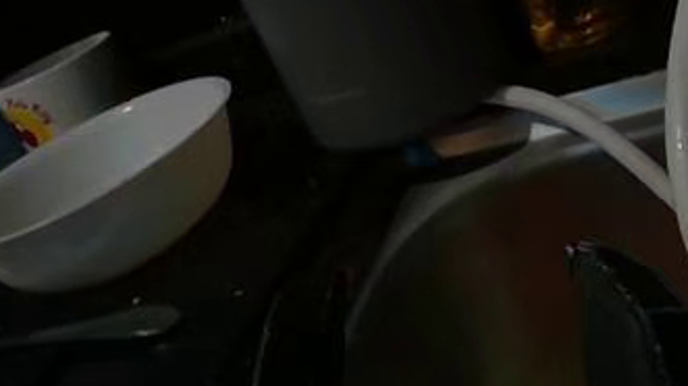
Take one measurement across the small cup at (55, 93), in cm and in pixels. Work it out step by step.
Actual size ≈ 7.7 cm
Opposite edges: (8, 120), (114, 62)
Size in pixels = √((114 - 8)² + (120 - 62)²) = 121 px
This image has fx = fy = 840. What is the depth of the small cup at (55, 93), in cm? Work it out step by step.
Distance = focal length × actual size / size in pixels = 840 × 7.7 / 121 = 53.5 cm
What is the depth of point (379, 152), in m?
0.428
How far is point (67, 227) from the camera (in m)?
0.353
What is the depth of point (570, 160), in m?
0.394
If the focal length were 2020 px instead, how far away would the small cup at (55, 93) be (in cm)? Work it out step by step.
Distance = focal length × actual size / size in pixels = 2020 × 7.7 / 121 = 128.5 cm
